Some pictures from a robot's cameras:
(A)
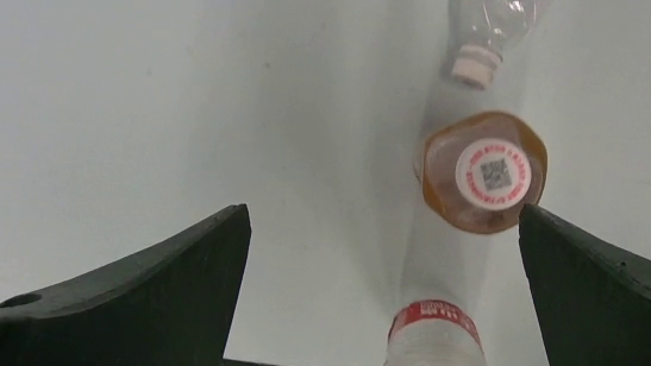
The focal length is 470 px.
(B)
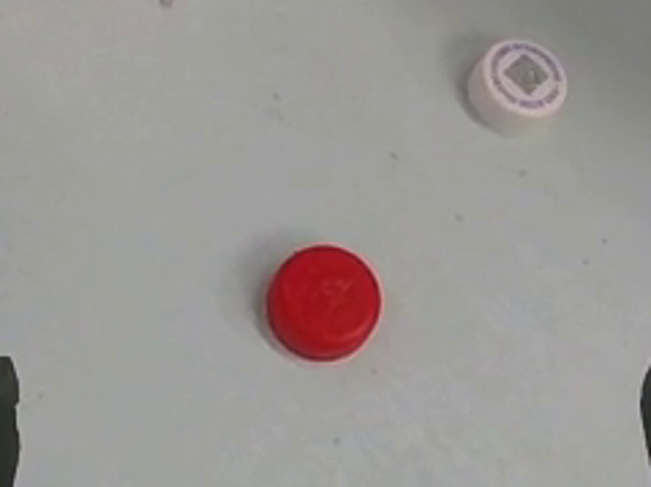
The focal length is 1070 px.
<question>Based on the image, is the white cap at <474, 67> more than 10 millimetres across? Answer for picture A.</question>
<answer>Yes.</answer>
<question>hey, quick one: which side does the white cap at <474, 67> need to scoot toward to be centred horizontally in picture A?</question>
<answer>left</answer>
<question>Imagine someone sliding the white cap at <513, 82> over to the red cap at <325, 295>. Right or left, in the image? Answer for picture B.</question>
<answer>left</answer>
